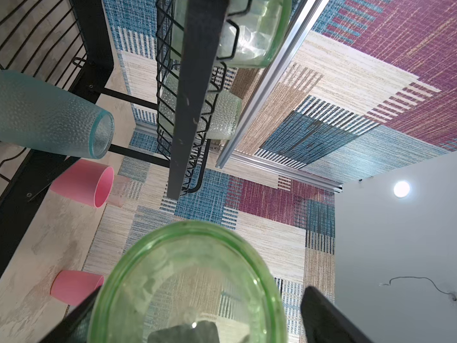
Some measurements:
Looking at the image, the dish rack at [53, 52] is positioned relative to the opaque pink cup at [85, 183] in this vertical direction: up.
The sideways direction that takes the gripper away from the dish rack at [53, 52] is right.
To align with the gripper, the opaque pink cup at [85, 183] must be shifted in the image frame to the right.
